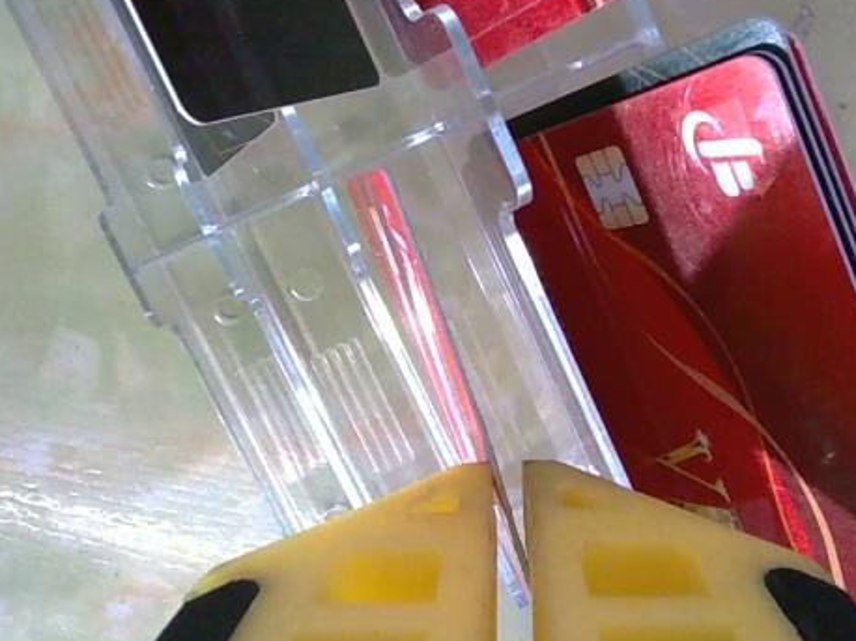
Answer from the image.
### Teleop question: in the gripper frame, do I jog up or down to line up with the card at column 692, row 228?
up

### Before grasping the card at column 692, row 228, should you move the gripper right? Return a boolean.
true

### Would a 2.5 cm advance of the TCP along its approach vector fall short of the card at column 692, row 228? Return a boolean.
false

